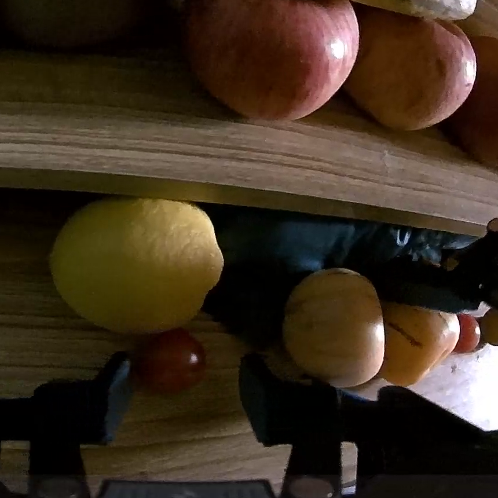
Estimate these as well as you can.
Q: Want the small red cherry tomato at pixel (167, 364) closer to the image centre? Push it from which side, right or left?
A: Left.
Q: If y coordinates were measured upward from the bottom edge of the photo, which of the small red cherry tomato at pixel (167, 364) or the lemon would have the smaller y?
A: The small red cherry tomato.
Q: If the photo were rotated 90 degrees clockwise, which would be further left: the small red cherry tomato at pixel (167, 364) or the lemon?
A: The small red cherry tomato.
